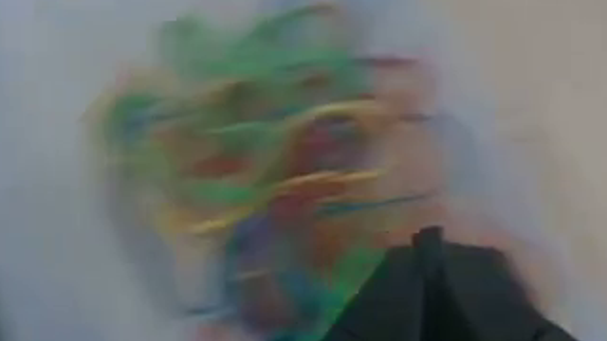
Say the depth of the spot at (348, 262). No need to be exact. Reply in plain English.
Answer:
The spot at (348, 262) appears at a camera distance of 203mm.
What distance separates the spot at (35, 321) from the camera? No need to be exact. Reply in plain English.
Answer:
From where the picture was taken, the spot at (35, 321) is about 248mm away.
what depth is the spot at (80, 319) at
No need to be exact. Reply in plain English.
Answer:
In camera coordinates, the spot at (80, 319) has a depth of 244mm.
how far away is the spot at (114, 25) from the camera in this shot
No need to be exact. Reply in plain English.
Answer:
Along the camera's viewing axis, the spot at (114, 25) is 252mm out.
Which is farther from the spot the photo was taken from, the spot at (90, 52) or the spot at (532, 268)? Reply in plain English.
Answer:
For the spot at (90, 52) versus the spot at (532, 268), the deeper object is the spot at (90, 52).
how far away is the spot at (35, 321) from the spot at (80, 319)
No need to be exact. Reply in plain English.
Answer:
The direct distance between the spot at (80, 319) and the spot at (35, 321) works out to 19mm.
